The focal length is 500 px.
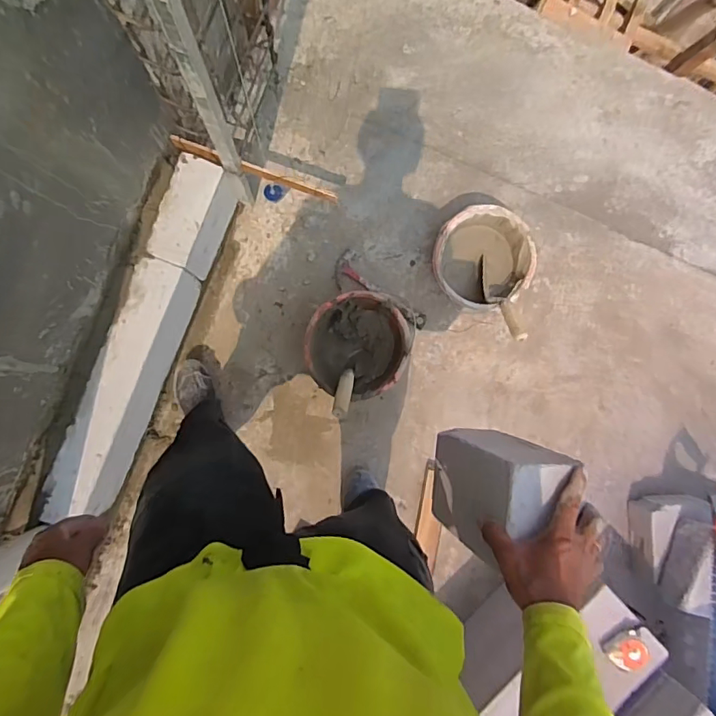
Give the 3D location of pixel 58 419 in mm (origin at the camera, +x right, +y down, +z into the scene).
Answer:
(-660, 136, 1103)

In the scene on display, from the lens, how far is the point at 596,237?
4.632ft

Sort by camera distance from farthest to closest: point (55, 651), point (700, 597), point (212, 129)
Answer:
point (700, 597)
point (212, 129)
point (55, 651)

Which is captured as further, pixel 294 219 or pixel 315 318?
pixel 294 219

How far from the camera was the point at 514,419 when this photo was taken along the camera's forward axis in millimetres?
1362

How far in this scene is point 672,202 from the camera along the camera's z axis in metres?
1.474

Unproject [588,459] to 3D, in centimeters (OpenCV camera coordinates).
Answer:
(64.0, 28.2, 139.4)

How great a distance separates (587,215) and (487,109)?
428mm

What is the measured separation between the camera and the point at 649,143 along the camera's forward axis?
1497 mm

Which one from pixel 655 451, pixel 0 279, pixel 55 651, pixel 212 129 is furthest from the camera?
pixel 655 451

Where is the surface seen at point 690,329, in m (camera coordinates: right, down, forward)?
(0.946, -0.080, 1.421)

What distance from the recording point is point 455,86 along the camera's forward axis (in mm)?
1453

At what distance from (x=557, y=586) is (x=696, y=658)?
120.2 cm

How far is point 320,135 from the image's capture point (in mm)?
1384

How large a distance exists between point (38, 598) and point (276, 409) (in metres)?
0.873

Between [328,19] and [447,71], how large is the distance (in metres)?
0.372

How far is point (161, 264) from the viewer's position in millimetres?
1112

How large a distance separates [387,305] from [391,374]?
0.169 metres

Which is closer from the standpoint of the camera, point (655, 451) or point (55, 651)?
point (55, 651)

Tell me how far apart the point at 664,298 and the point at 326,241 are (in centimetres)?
97.1

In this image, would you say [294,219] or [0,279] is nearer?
[0,279]

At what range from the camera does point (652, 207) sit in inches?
58.07

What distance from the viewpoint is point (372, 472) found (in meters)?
1.337
